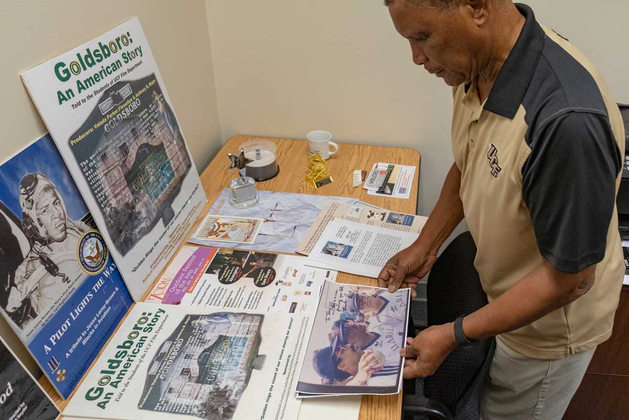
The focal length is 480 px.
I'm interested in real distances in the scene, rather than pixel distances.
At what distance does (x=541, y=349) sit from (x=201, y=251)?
34.6 inches

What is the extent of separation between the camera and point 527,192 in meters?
0.82

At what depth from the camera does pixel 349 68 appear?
1.80 metres

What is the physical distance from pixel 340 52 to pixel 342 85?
123mm

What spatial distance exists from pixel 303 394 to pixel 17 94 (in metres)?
0.79

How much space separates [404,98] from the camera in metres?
1.82

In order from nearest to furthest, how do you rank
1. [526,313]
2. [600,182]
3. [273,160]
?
1. [600,182]
2. [526,313]
3. [273,160]

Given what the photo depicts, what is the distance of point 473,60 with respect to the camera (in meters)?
0.88

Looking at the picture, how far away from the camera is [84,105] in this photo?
1052 mm

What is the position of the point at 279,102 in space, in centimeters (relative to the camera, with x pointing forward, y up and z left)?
(192, 42, 14)

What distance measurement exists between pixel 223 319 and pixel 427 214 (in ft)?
4.06

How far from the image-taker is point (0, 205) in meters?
0.85

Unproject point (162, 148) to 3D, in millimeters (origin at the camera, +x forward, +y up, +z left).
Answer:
(1323, 167, 416)

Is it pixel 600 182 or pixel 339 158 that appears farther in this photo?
pixel 339 158

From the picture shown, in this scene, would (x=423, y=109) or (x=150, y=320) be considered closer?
(x=150, y=320)

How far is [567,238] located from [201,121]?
1.37m

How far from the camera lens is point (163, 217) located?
1.31m

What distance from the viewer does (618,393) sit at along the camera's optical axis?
1682 millimetres

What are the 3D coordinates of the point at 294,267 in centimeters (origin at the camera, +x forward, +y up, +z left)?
(127, -15, 5)

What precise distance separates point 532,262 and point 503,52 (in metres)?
0.41

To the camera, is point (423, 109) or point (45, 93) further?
point (423, 109)

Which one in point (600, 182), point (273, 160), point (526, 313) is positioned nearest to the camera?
point (600, 182)

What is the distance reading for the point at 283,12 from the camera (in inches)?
68.1
